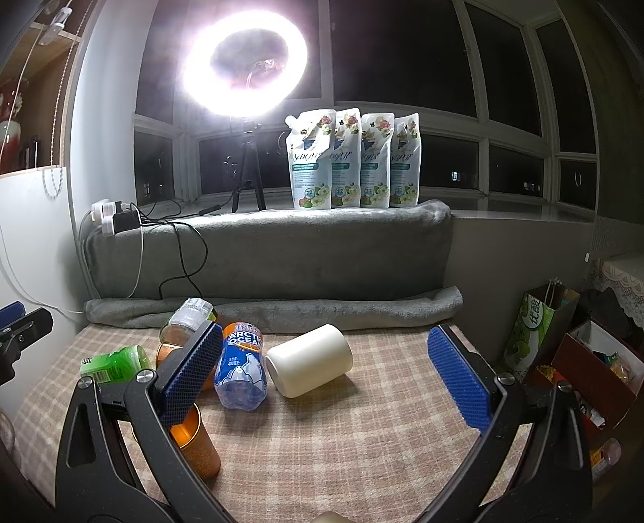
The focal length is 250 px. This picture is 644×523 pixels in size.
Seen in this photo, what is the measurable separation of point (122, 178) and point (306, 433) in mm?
863

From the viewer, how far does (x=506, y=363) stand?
53.5 cm

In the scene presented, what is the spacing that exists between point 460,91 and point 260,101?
1.26 m

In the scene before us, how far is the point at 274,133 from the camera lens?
3.630 feet

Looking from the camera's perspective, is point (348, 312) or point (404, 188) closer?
point (348, 312)

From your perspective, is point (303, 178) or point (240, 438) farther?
point (303, 178)

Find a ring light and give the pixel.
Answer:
(245, 64)

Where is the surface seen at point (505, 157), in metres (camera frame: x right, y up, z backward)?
(1.127, 0.600, -1.141)

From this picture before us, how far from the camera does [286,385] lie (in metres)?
0.26

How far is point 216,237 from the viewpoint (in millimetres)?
421

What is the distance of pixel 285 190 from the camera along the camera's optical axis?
1185 mm

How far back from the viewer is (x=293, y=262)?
441 millimetres

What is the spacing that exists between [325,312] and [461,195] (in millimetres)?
1195

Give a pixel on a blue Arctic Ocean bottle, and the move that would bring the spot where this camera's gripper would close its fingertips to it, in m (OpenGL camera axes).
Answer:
[241, 366], offset (-0.098, -0.096, -0.131)

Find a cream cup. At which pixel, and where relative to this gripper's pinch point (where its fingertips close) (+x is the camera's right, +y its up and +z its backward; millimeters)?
(310, 360), offset (-17, -91, -151)

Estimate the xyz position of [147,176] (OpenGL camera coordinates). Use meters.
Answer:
(-0.771, 0.341, -0.851)

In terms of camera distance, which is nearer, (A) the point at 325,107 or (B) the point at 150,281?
(B) the point at 150,281

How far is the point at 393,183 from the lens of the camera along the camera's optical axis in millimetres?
541

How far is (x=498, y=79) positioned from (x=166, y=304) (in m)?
1.97

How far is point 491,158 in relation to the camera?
114.1cm
